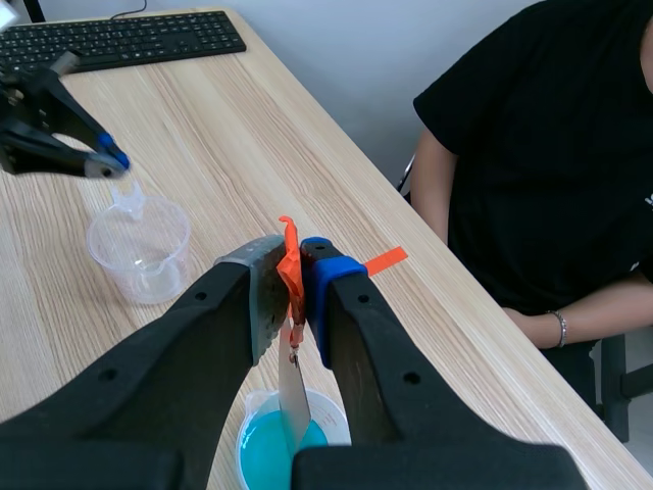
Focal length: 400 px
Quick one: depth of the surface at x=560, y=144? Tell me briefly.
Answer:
About 59.5cm from the camera.
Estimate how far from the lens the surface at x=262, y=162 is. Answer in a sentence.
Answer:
I'd estimate 58.9cm.
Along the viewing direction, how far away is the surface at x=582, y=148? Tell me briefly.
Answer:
Depth: 58.1cm.
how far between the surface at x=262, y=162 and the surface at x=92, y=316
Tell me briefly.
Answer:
Approximately 30.2cm.
